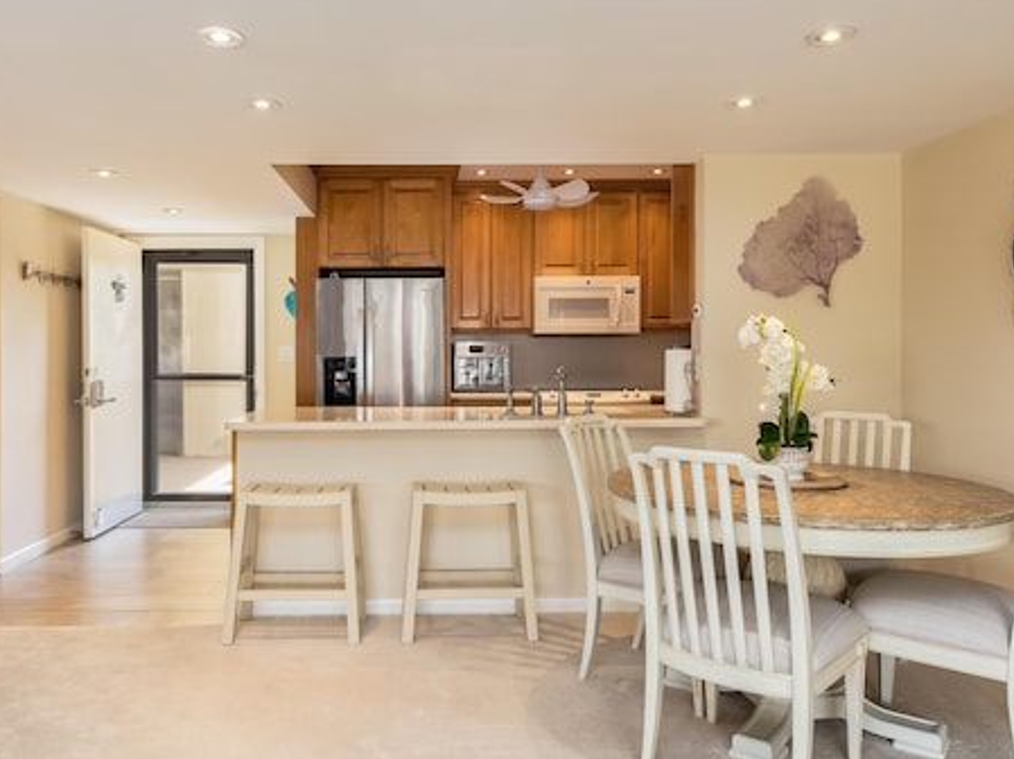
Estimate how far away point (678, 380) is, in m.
3.889
